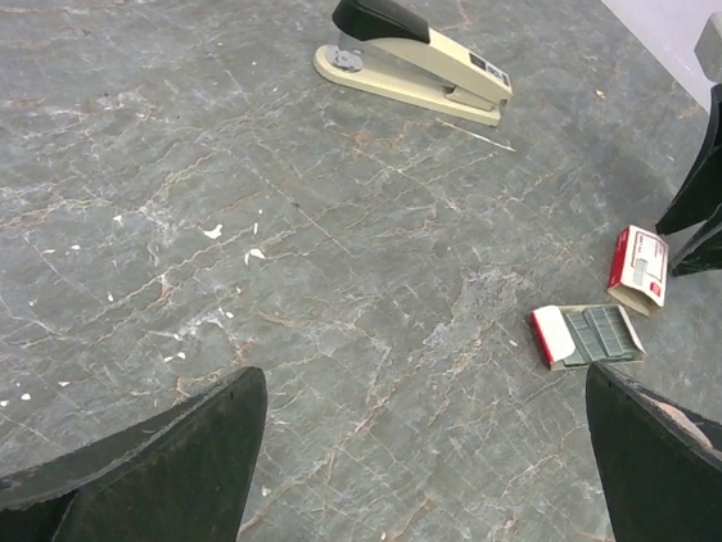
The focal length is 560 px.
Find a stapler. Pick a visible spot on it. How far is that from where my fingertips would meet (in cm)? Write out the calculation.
Where the fingertips would meet: pixel (424, 379), depth ≈ 14.9 cm
Stapler: pixel (397, 61), depth ≈ 42.8 cm
Forward = object depth − fingertip depth = 42.8 − 14.9 = 27.9 cm
Right of the fingertips ≈ -2.4 cm
Down from the fingertips ≈ -21.1 cm
Straight-line distance = √(forward² + right² + down²) = √(27.9² + (-2.4)² + (-21.1)²) = 35.1 cm
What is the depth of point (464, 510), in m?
0.272
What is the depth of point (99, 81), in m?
0.323
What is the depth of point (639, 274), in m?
0.399
